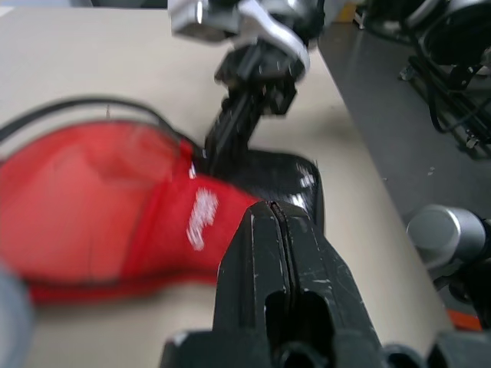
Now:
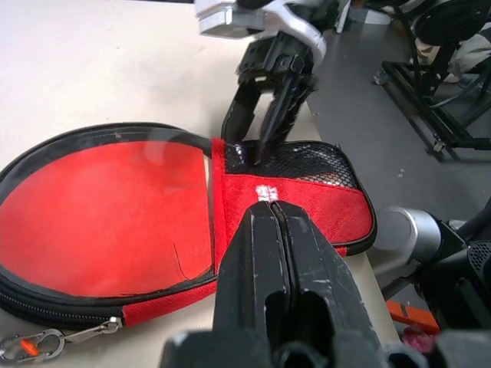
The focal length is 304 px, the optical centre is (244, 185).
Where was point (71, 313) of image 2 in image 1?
moved
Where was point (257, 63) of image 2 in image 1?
moved
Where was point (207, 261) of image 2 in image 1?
hidden
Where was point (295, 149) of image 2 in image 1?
moved
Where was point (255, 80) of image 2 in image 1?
moved
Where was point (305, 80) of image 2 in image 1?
moved
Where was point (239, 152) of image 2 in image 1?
moved
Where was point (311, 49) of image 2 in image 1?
moved
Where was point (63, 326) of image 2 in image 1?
moved
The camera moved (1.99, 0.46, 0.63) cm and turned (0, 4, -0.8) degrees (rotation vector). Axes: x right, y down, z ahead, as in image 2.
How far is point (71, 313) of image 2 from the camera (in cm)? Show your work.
In image 1: it moved, so can't triangulate
Depth by eye ≈ 15.5 cm
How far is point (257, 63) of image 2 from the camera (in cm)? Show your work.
In image 1: it moved, so can't triangulate
Depth by eye ≈ 23.6 cm
